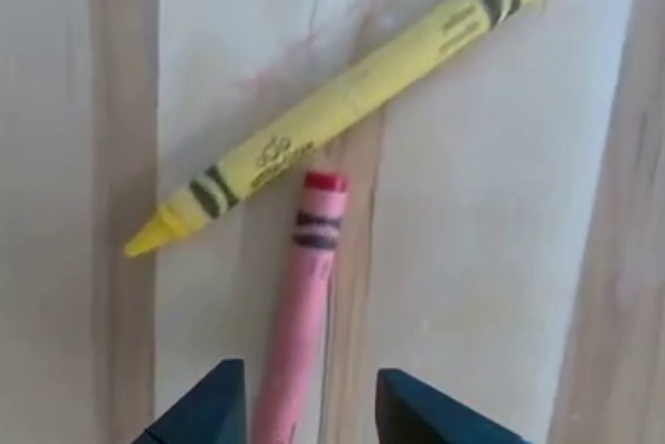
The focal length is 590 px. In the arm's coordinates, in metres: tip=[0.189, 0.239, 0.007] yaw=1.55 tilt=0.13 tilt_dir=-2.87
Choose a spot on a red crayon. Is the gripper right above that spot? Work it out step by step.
Red crayon: pixel (292, 354)
Going straight down, the gripper lands at: (321, 362)
Gap right in the picture ≈ -0.006 m
Gap up in the picture ≈ 0.002 m
Picture right, in the arm's axes = (cos(yaw), sin(yaw)) = (cos(1.55), sin(1.55)) = (0.021, 1.000)
Picture up, in the arm's axes = (-sin(yaw), cos(yaw)) = (-1.000, 0.021)
Move = gap right · picture right + gap up · picture up = -0.006 · (0.021, 1.000) + 0.002 · (-1.000, 0.021) = (-0.002, -0.006) m
New position = tip + move = (0.189, 0.239) + (-0.002, -0.006) = (0.187, 0.233) m
Length of the move = √((-0.002)² + (-0.006)²) = 0.006 m
Lined up (within 0.02 m)? 0.006 < 0.02, so yes
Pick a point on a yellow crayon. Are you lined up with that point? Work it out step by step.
Yellow crayon: pixel (341, 96)
Going straight down, the gripper lands at: (321, 362)
Gap right in the picture ≈ 0.003 m
Gap up in the picture ≈ 0.052 m
Picture right, in the arm's axes = (cos(yaw), sin(yaw)) = (cos(1.55), sin(1.55)) = (0.021, 1.000)
Picture up, in the arm's axes = (-sin(yaw), cos(yaw)) = (-1.000, 0.021)
Move = gap right · picture right + gap up · picture up = 0.003 · (0.021, 1.000) + 0.052 · (-1.000, 0.021) = (-0.052, 0.004) m
New position = tip + move = (0.189, 0.239) + (-0.052, 0.004) = (0.137, 0.243) m
Length of the move = √((-0.052)² + 0.004²) = 0.052 m
Lined up (within 0.02 m)? 0.052 ≥ 0.02, so no
